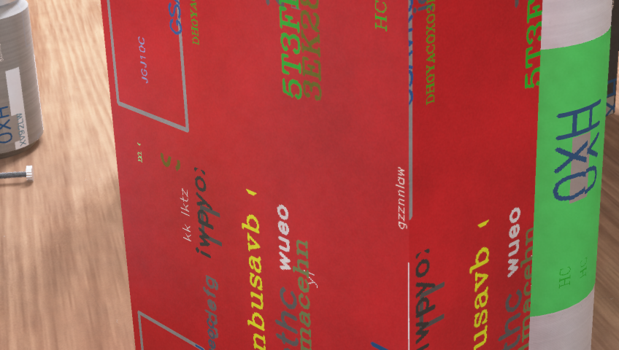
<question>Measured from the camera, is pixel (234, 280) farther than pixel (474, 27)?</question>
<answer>yep</answer>
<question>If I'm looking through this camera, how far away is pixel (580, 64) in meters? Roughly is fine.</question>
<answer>The z-distance from the camera to pixel (580, 64) is 0.46 meters.</answer>
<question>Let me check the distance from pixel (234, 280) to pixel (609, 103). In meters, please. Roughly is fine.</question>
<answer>Straight-line distance, pixel (234, 280) to pixel (609, 103): 0.42 meters.</answer>
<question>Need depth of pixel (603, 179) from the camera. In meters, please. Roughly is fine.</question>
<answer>Relative to the camera, pixel (603, 179) sits at a depth of 0.72 meters.</answer>
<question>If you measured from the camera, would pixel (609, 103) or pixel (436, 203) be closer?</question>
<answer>Of the two, pixel (609, 103) and pixel (436, 203), the one nearest the camera is pixel (436, 203).</answer>
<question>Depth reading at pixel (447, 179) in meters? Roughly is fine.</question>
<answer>The distance from the camera to pixel (447, 179) is 0.39 meters.</answer>
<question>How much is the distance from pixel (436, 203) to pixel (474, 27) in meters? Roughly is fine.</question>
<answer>The straight-line distance between pixel (436, 203) and pixel (474, 27) is 0.05 meters.</answer>
